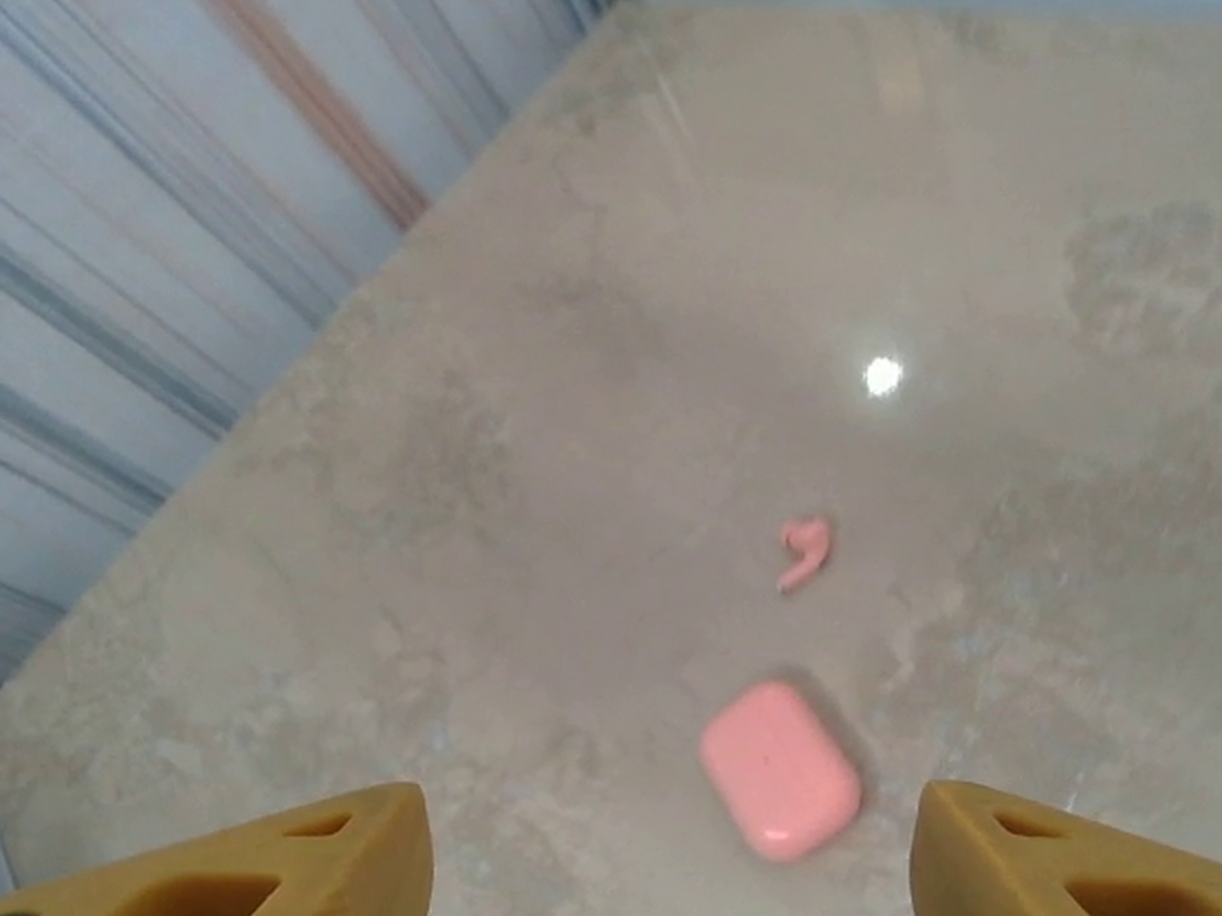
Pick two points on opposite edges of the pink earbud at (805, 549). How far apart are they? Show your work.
True span ≈ 2.5 cm
Endpoints: (803, 582), (808, 520)
Span in pixels = √((808 - 803)² + (582 - 520)²) = 62 px
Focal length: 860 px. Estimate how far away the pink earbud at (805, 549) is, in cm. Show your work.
Distance from the camera = focal length · true span / span in pixels = 860 · 2.5 / 62 = 34.7 cm
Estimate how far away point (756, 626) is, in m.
0.35
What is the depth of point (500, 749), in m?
0.38
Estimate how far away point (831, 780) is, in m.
0.29
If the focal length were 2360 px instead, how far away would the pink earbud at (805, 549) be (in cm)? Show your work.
Distance from the camera = focal length · true span / span in pixels = 2360 · 2.5 / 62 = 95.2 cm
